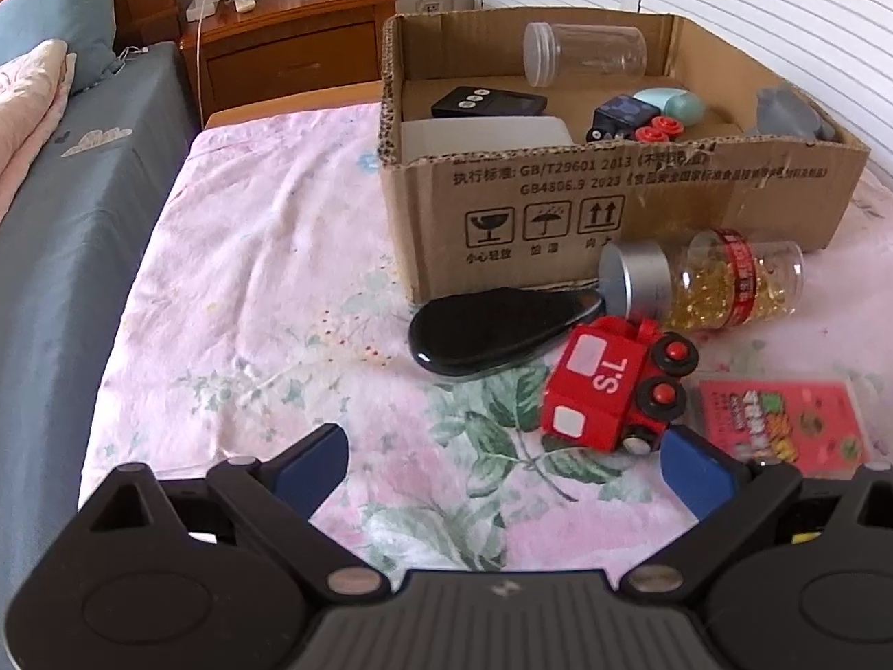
Teleop here, how wide is the red toy train at pixel (615, 392) so I can set the jaws (cm)? Format: JSON
Answer: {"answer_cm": 4.9}
Please tell me whether the wooden nightstand at pixel (298, 41) or the carton at pixel (474, 220) is farther from the camera. Format: JSON
Answer: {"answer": "wooden nightstand"}
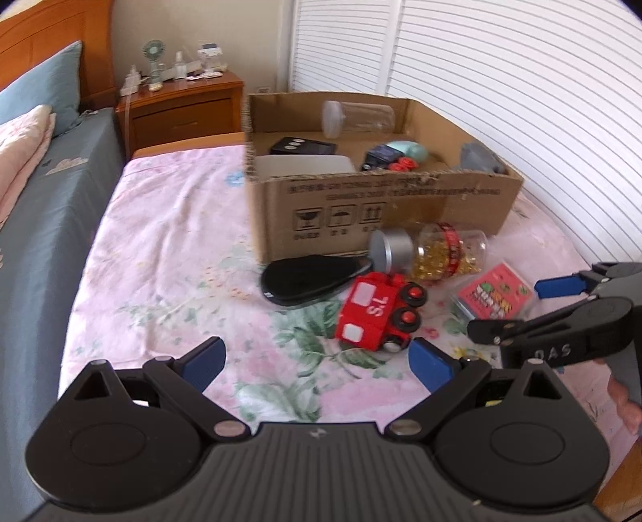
Please tell me whether the wooden nightstand at pixel (185, 109) or the cardboard box at pixel (328, 213) is farther from the camera. Format: JSON
Answer: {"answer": "wooden nightstand"}
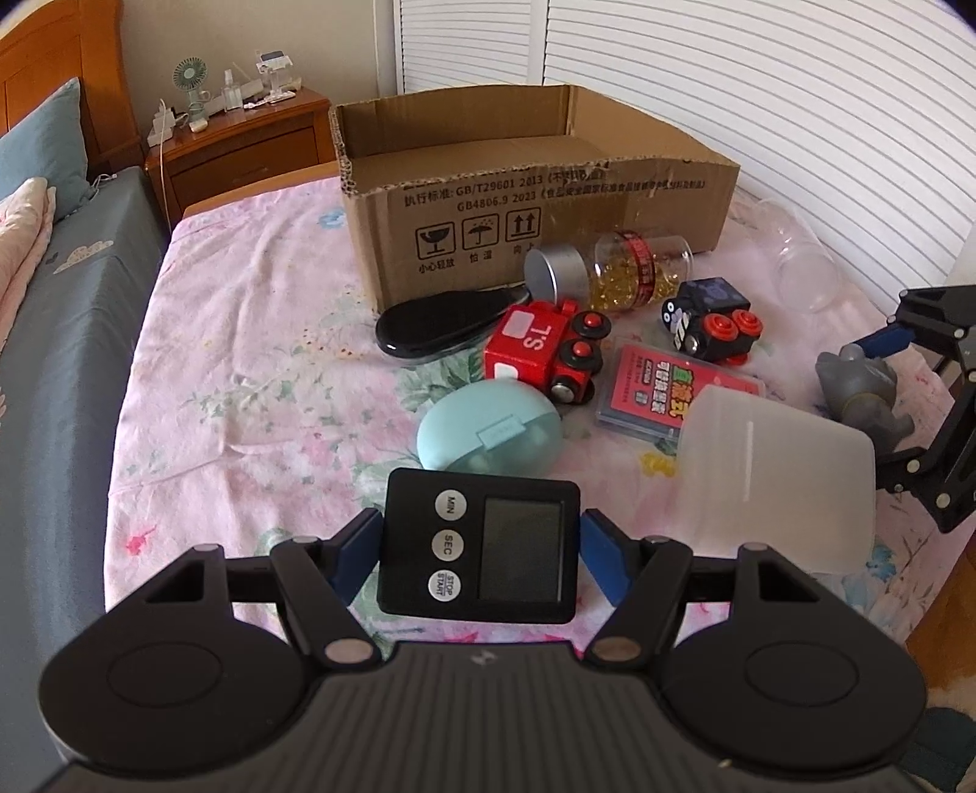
Please tell me whether the wooden nightstand at pixel (245, 147) or the red toy train at pixel (543, 345) is farther from the camera. Format: JSON
Answer: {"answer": "wooden nightstand"}
